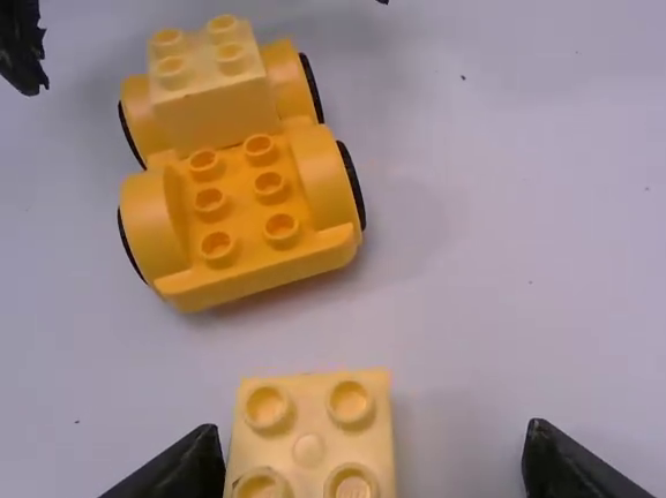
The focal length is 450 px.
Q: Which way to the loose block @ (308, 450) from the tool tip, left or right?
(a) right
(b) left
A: b
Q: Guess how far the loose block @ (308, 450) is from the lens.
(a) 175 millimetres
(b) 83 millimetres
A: b
